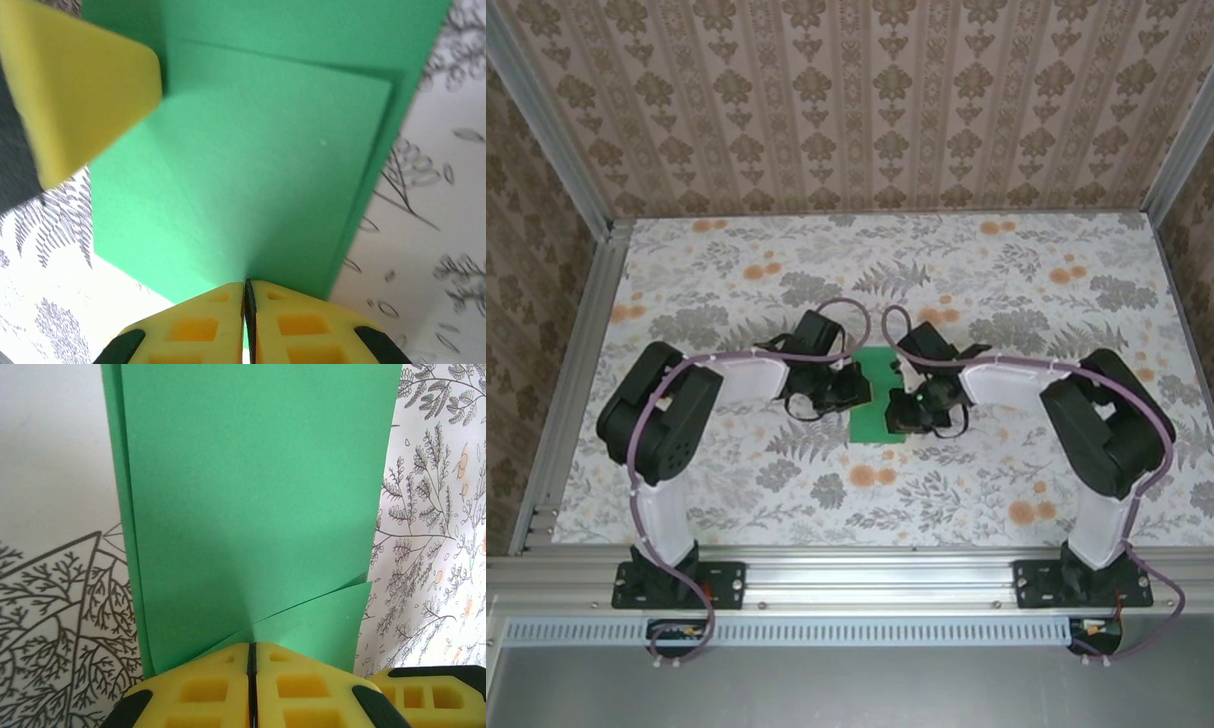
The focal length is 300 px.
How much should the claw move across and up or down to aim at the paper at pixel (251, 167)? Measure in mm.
right by 0 millimetres / up by 42 millimetres
